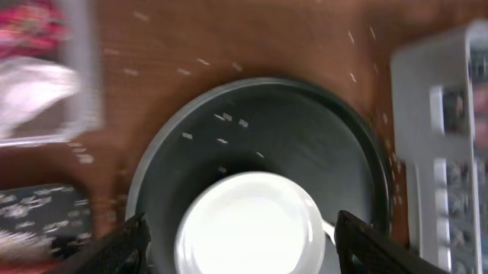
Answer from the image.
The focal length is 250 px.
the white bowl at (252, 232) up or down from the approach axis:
down
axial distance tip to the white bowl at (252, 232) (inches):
6.5
